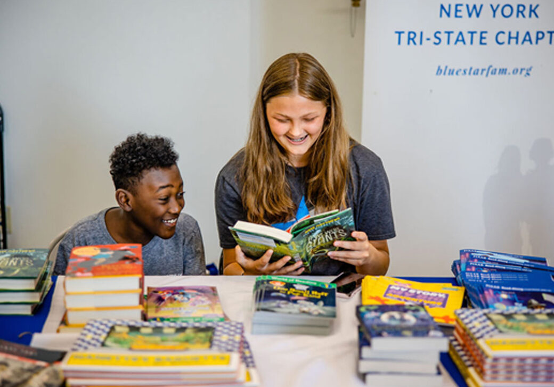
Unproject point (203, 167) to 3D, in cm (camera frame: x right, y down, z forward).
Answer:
(-46, -16, 356)

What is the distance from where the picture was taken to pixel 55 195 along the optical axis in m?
3.60

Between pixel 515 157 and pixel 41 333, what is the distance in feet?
7.83

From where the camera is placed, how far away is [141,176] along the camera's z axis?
1.94 m

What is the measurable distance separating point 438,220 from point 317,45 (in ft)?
4.41

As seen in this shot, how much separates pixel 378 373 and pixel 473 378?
0.63ft

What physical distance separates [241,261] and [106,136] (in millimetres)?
2034

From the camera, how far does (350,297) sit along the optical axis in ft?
5.20

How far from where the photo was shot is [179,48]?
342 centimetres

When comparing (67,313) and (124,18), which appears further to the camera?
(124,18)

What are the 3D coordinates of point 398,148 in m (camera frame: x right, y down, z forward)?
(0.63, -0.23, 2.88)

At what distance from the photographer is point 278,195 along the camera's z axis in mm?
1932

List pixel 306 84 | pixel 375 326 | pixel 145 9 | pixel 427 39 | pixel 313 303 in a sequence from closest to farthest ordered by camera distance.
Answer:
pixel 375 326 → pixel 313 303 → pixel 306 84 → pixel 427 39 → pixel 145 9

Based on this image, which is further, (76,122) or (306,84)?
(76,122)

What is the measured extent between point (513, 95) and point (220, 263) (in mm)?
1704

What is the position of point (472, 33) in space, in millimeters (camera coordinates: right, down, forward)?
(960, -785, 2754)

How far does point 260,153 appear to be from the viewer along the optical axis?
1961 millimetres

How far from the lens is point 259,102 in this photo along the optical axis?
6.34ft

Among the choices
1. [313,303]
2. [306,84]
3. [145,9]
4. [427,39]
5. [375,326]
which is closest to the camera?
[375,326]

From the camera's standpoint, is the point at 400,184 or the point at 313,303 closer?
the point at 313,303

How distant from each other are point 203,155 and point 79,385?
8.44 feet

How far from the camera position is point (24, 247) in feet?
11.8

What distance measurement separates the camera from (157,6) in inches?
133
